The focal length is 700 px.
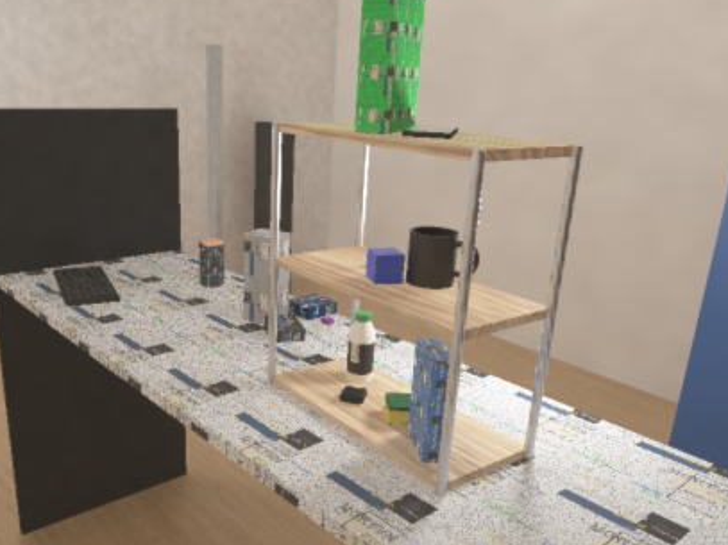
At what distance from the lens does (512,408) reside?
1256 millimetres

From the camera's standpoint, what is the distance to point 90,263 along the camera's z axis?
6.562 ft

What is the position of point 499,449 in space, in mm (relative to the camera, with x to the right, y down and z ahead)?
(208, 273, 1078)

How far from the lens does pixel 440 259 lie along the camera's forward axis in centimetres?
107.6

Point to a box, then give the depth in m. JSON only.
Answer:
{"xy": [428, 397], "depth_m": 0.995}

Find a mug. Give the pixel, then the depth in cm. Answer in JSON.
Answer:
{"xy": [433, 258], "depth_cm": 107.4}

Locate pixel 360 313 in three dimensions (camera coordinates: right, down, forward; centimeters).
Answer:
(-0.8, 7.5, 126.8)

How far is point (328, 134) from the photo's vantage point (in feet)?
3.487

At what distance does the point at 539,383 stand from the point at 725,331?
3.169 ft

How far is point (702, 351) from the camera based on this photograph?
183.5cm

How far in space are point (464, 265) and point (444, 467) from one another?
285 mm

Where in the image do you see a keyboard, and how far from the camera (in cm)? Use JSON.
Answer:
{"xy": [84, 286], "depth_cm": 172.7}

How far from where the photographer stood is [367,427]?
1113 millimetres

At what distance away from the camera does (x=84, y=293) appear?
1672mm

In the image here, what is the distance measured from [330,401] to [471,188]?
0.507 meters

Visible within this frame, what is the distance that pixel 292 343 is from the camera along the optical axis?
148.6 centimetres
